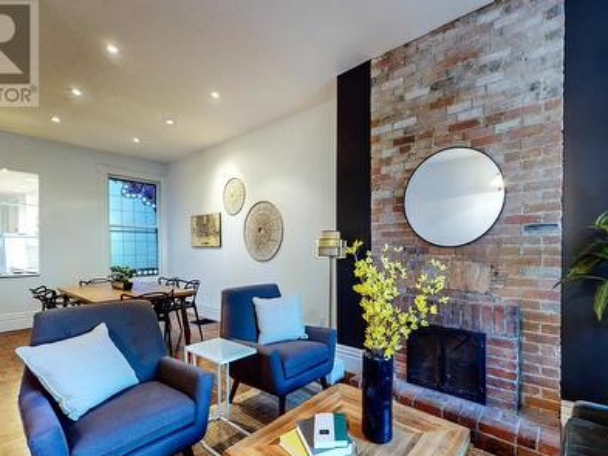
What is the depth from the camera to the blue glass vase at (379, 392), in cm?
141.2
